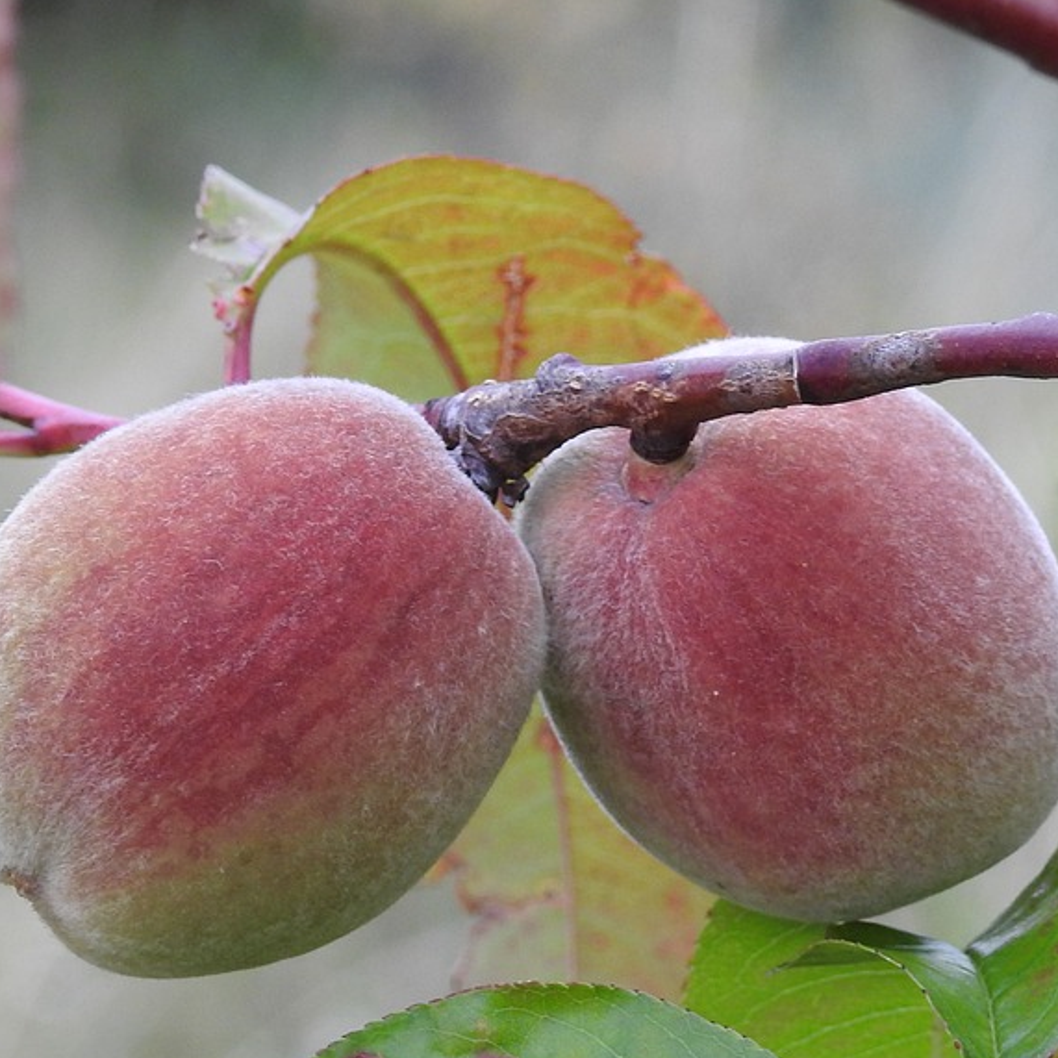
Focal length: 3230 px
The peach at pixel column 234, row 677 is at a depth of 9.6 inches.
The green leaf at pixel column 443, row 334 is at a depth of 12.3 inches.
